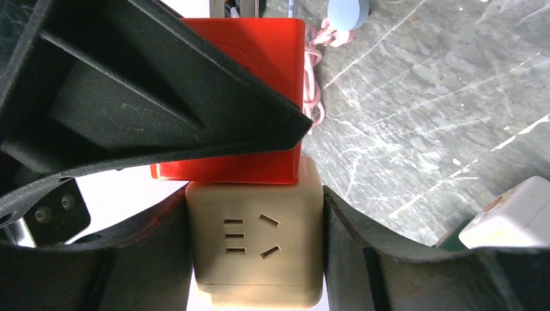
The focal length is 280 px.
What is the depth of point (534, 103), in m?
0.189
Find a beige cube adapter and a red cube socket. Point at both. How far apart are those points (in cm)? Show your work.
Beige cube adapter: at (257, 221), depth ~ 11.0 cm
Red cube socket: at (260, 41), depth ~ 9.5 cm
Gap in the image plane ~ 6.4 cm
Depth gap = 11.0 - 9.5 = 1.5 cm
Straight-line distance = sqrt(gap in the image plane**2 + depth gap**2) = sqrt(6.4**2 + 1.5**2) = 6.6 cm
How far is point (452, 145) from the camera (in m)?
0.263
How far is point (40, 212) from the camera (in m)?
0.153
